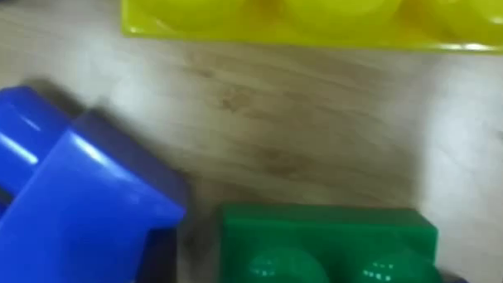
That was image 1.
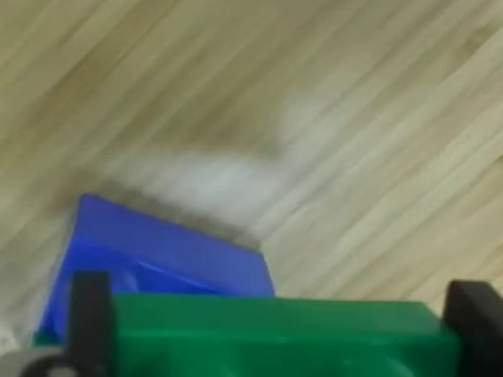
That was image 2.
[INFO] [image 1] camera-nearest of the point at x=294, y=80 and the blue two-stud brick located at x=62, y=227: the blue two-stud brick located at x=62, y=227
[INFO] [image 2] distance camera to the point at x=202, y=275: 0.245 m
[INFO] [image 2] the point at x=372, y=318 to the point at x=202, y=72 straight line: 0.124 m
